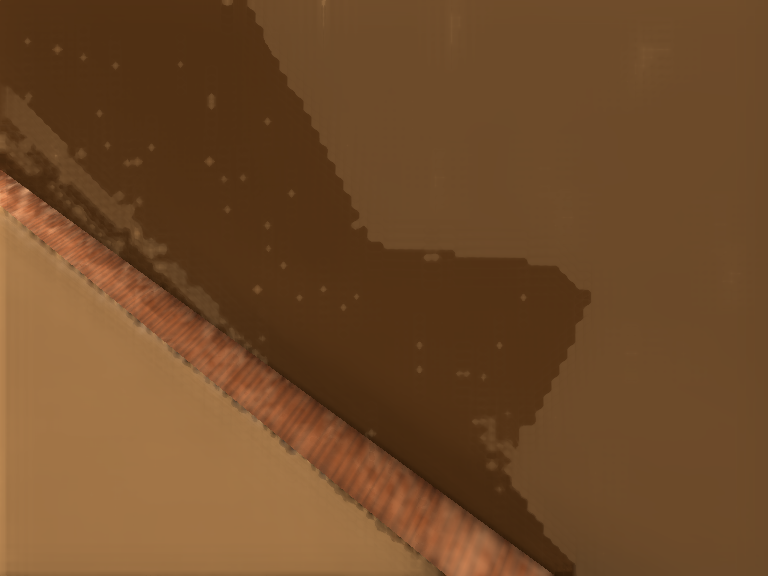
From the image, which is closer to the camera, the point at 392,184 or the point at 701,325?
the point at 701,325

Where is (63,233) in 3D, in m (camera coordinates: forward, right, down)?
(0.877, -0.857, -0.146)

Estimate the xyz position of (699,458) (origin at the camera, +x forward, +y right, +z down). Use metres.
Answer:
(0.108, 0.104, 0.056)

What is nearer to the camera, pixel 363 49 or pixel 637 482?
pixel 363 49

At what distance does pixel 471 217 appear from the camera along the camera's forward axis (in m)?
0.092

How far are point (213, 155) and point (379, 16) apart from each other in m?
0.117

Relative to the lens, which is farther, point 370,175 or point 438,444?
point 438,444

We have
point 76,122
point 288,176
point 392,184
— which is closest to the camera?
point 392,184

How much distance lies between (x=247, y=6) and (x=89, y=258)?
1012 millimetres

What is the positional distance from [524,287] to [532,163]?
0.040 metres

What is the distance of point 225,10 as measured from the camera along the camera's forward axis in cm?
9.0

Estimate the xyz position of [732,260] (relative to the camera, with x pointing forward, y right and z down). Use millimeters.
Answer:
(63, 67, -5)

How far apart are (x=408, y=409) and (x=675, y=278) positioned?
229 millimetres

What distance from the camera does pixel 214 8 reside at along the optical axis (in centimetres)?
9.2

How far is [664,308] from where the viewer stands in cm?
7.8

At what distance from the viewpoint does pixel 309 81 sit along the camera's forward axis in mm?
91

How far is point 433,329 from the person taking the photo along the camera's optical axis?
15.0cm

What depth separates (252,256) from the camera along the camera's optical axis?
225mm

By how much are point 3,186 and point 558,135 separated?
5.160ft

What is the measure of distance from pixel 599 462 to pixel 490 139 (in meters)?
0.154

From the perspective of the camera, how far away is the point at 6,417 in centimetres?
2.2

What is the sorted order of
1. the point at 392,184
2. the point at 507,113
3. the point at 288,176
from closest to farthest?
the point at 507,113, the point at 392,184, the point at 288,176

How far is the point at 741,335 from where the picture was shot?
0.072 m
